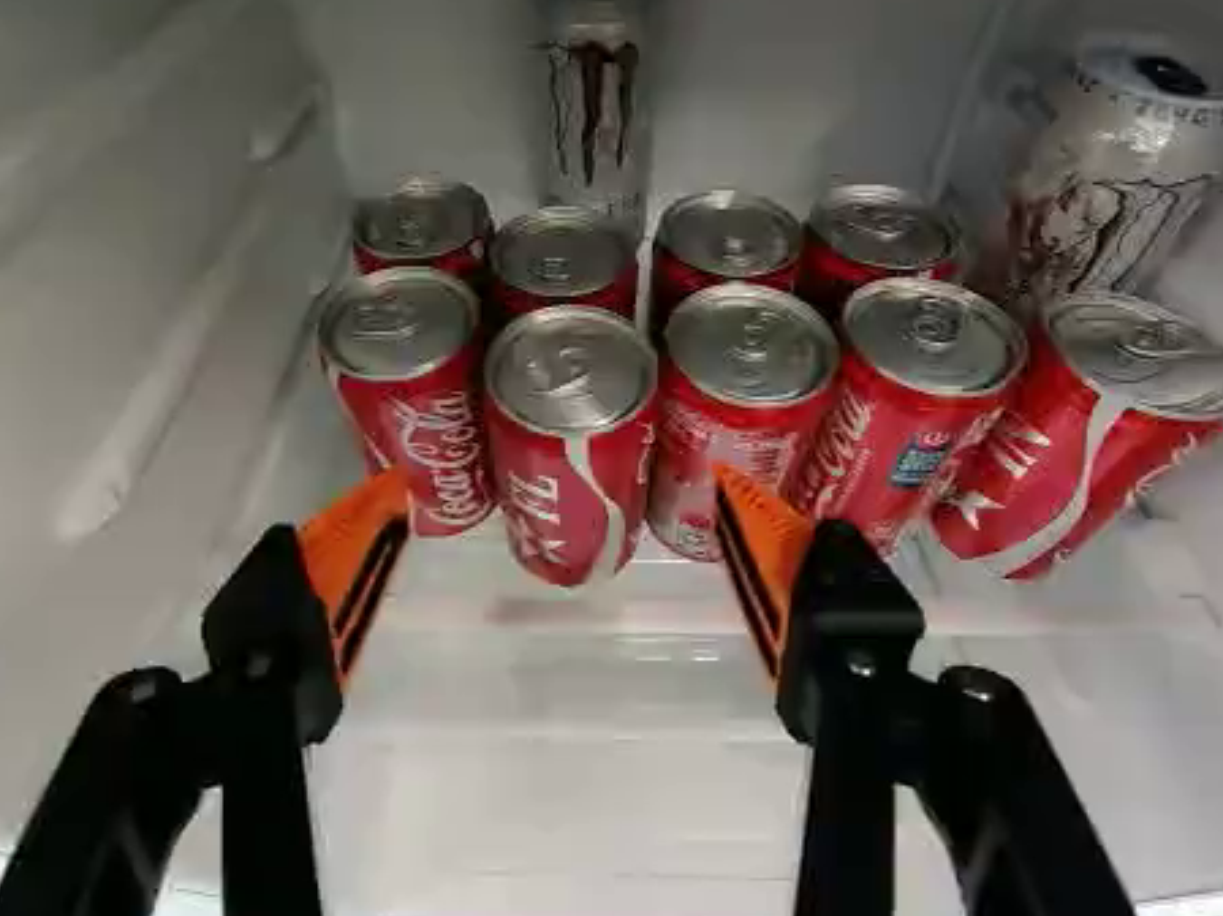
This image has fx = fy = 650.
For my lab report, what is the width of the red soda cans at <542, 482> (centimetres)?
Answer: About 5.0 cm across.
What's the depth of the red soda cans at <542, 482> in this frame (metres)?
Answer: Looks like 0.200 m.
